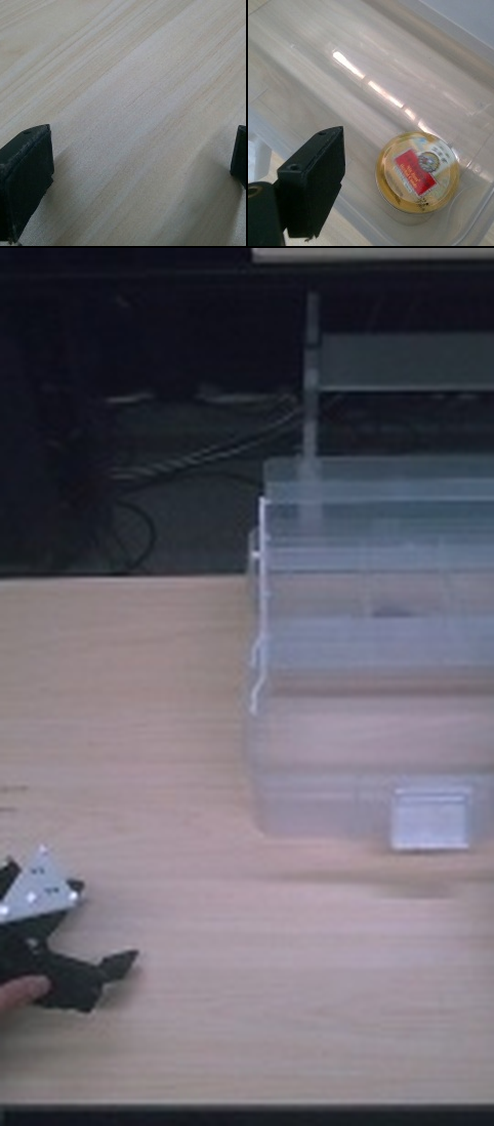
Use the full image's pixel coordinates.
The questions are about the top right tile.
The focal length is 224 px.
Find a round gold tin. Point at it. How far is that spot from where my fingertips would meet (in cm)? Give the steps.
Where the fingertips would meet: pixel (419, 136), depth ≈ 11.2 cm
Round gold tin: pixel (417, 177), depth ≈ 18.9 cm
Ahead = object depth - fingertip depth = 18.9 - 11.2 = 7.7 cm
Right of the fingertips ≈ 0.5 cm
Down from the fingertips ≈ 4.0 cm
Distance = √(ahead² + right² + down²) = √(7.7² + 0.5² + 4.0²) = 8.7 cm
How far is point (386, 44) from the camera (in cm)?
26.2
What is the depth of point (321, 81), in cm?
24.3
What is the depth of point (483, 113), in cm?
24.1
